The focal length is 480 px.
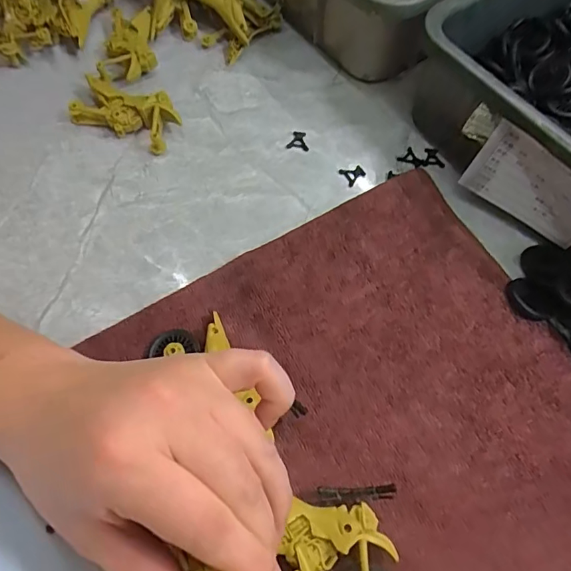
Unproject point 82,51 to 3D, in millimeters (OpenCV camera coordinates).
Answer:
(-215, -248, 506)

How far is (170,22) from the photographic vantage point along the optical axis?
1.645ft

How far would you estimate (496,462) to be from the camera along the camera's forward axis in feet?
1.089

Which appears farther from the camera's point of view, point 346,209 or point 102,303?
point 346,209

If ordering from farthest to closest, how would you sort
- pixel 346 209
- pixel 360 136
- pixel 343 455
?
1. pixel 360 136
2. pixel 346 209
3. pixel 343 455

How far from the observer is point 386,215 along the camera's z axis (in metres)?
0.414

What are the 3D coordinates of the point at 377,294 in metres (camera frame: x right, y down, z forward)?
(0.074, 0.007, 0.383)

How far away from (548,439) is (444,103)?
0.294m

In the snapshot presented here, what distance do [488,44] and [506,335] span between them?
304 mm

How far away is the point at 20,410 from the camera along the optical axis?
19.4 cm

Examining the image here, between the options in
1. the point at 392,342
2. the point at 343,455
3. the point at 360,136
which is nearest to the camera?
the point at 343,455

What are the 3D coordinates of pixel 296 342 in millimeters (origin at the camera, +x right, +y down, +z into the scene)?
(8, 43, 357)

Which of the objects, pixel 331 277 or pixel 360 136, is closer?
pixel 331 277

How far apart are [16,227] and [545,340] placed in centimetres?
43.9

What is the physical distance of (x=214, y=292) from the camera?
1.239ft

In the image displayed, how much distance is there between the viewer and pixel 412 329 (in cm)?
37.0

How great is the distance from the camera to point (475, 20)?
43.4cm

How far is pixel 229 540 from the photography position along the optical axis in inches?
6.27

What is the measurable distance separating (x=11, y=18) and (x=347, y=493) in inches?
22.49

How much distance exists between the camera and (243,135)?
457 mm

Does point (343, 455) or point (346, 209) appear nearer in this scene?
point (343, 455)

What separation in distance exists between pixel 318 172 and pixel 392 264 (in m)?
0.114

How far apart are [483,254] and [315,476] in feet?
0.754
